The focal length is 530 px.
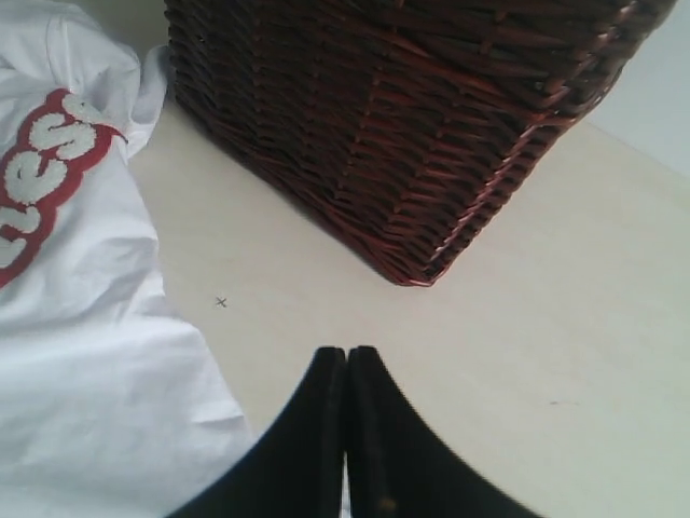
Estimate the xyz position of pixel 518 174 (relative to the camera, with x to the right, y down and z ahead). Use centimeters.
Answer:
(9.9, -3.6, 30.1)

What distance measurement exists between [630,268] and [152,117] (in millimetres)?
433

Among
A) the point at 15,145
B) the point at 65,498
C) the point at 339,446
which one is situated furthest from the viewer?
the point at 15,145

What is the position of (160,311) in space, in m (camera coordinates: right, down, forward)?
(-0.117, 0.047, 0.341)

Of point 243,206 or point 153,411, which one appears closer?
point 153,411

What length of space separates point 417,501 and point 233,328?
1.103ft

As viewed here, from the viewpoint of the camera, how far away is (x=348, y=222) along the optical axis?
1.361 feet

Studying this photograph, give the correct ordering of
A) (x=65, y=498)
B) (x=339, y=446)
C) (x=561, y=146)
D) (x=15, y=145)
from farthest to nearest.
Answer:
(x=561, y=146), (x=15, y=145), (x=65, y=498), (x=339, y=446)

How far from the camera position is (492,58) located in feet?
0.805

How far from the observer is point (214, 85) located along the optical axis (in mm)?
400

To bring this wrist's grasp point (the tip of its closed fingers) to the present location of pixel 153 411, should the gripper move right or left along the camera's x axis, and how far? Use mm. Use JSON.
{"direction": "left", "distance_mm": 116}

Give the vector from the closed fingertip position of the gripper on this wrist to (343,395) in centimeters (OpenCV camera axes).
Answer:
(-0.1, -0.6, -2.7)

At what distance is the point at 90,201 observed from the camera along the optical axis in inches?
14.01

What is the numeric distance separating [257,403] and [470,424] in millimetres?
153

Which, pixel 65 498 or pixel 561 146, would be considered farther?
pixel 561 146

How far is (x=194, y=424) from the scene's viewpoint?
0.328 m

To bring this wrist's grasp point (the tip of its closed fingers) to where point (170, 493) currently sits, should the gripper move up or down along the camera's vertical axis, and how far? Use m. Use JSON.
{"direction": "down", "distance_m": 0.112}

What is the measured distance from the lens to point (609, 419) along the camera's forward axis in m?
0.407

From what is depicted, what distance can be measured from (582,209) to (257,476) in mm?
502

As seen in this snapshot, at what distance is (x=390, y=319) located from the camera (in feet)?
1.354

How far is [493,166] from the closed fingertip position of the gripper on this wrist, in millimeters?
203

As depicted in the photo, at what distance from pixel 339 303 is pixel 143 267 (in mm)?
146

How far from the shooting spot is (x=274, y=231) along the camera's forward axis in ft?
1.415

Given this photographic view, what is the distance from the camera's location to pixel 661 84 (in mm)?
507

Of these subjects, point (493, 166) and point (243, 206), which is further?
point (243, 206)

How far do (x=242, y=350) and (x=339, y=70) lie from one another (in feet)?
0.665

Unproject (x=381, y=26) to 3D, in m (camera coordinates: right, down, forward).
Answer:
(0.019, -0.106, 0.267)
